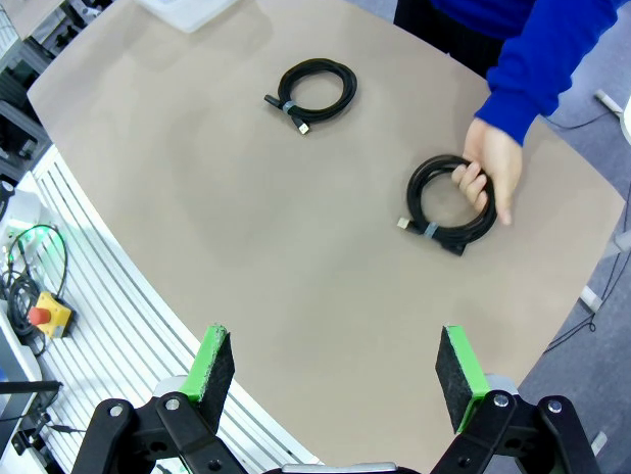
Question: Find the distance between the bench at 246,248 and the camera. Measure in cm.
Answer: 51.5cm.

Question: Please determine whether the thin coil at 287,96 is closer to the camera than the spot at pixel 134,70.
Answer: Yes.

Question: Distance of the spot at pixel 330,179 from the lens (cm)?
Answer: 52.5cm.

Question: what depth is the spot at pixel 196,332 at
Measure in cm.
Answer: 49.4cm.

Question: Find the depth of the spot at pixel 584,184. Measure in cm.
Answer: 47.1cm.

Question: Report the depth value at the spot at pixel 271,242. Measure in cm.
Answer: 51.3cm.

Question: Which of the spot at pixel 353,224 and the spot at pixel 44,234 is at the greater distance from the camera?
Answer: The spot at pixel 44,234.

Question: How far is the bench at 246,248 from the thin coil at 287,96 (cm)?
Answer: 24.8cm.

